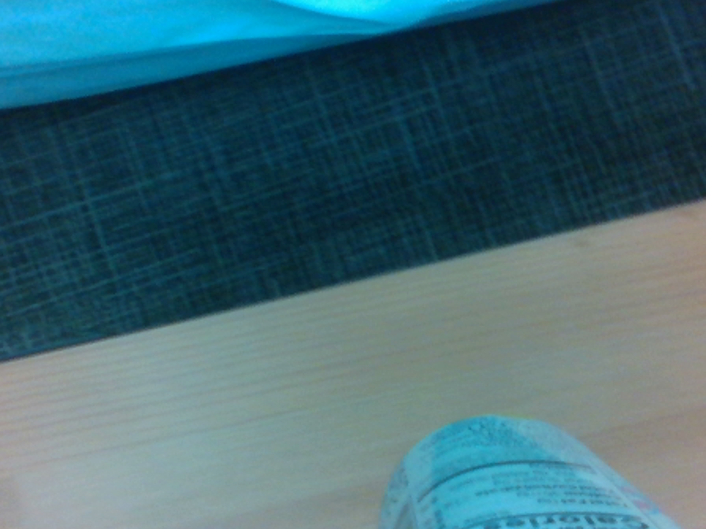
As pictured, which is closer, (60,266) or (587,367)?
(587,367)

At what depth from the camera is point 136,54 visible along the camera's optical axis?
506 millimetres

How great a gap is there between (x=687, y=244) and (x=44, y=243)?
1.826 ft

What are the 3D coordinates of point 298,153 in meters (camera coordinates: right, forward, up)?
(-0.044, 0.765, 0.089)

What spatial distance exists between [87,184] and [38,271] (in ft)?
0.258

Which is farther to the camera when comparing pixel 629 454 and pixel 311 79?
pixel 311 79

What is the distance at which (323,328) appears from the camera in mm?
318

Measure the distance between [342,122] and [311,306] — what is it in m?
0.467

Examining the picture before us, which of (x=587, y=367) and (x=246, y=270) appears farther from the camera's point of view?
(x=246, y=270)

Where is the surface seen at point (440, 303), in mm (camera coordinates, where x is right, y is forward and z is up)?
(29, 320, -13)

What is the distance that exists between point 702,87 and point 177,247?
0.439 m

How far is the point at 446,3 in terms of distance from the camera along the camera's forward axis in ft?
1.575

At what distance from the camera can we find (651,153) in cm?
77.7

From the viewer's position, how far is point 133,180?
2.489 feet

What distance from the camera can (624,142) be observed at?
0.777 meters

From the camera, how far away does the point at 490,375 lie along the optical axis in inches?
12.58

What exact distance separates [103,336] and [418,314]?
0.484m

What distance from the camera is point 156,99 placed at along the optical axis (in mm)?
762

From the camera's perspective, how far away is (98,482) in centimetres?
31.3

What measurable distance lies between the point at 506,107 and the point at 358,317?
494 mm

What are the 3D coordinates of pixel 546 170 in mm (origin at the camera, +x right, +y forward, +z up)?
(154, 773, 75)
